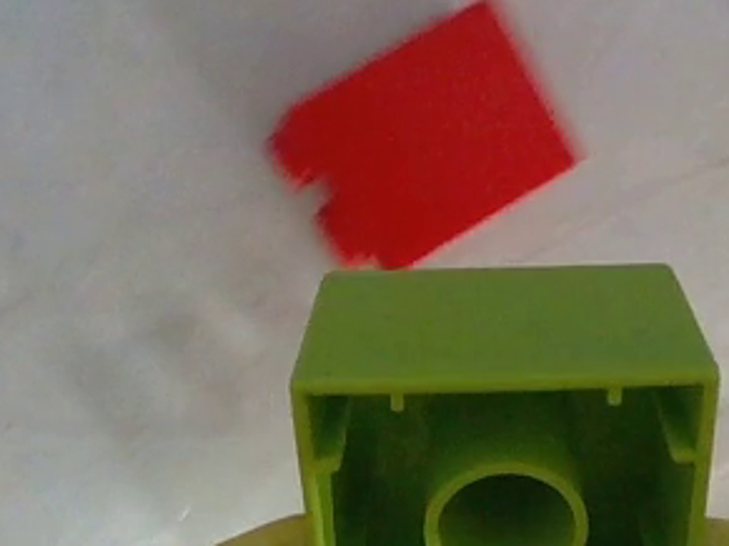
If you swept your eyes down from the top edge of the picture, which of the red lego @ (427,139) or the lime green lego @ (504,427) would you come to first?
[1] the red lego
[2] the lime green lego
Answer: 1
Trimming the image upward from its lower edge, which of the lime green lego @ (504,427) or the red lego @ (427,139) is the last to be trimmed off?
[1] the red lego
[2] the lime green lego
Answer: 1
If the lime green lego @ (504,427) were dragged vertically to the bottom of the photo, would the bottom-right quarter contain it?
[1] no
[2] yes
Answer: 2
